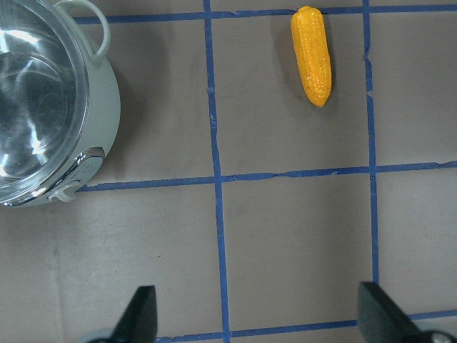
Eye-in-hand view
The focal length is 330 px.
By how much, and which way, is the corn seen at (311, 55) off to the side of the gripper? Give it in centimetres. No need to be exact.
Right by 10cm
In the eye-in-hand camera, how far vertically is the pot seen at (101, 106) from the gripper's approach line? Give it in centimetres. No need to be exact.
Up by 11cm
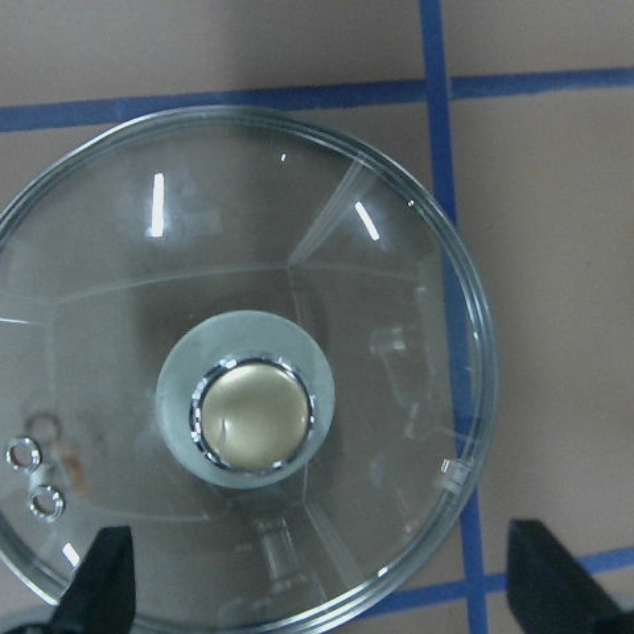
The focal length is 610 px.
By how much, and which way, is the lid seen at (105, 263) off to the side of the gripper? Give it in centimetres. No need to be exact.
Left by 8cm
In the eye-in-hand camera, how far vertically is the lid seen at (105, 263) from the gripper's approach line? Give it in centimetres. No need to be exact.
Up by 7cm
